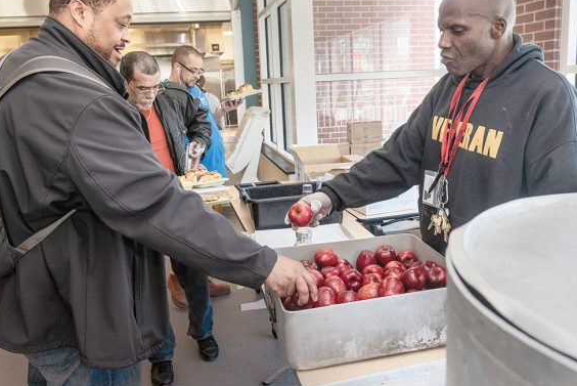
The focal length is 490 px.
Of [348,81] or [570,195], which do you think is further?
[348,81]

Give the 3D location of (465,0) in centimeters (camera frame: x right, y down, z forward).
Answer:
(55, -59, 149)

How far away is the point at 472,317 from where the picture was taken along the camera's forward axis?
346mm

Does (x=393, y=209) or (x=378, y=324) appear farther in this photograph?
(x=393, y=209)

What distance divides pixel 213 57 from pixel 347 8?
300 cm

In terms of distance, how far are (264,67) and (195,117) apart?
317cm

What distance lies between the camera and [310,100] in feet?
14.0

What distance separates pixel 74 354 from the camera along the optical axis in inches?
53.4

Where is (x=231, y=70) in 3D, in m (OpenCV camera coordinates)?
(-0.78, -1.69, 6.72)

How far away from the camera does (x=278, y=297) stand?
1.25 m

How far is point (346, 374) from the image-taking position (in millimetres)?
1162

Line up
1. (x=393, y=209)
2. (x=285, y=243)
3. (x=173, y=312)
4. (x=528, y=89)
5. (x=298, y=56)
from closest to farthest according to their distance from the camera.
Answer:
1. (x=528, y=89)
2. (x=285, y=243)
3. (x=393, y=209)
4. (x=173, y=312)
5. (x=298, y=56)

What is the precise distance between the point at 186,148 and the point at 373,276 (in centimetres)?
229

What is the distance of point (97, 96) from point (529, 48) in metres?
1.22

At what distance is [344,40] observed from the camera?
4.28 meters

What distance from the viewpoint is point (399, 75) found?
4326mm

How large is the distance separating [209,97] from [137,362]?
4.10 metres

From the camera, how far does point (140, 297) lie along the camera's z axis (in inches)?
53.3

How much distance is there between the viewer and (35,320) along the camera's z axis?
1.30 m

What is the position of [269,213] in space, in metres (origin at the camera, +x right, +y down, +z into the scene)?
(-0.09, 0.10, 2.30)

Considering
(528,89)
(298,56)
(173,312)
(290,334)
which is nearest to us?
(290,334)

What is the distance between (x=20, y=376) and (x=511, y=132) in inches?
112
